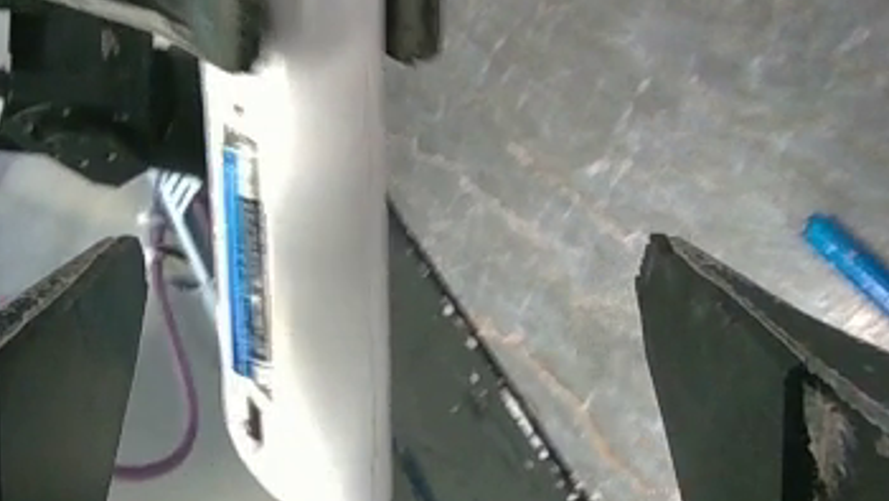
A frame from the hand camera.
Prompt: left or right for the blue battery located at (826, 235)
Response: Should be right.

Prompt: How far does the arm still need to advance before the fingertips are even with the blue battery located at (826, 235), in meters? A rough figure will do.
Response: Roughly 0.09 meters ahead of the tips.

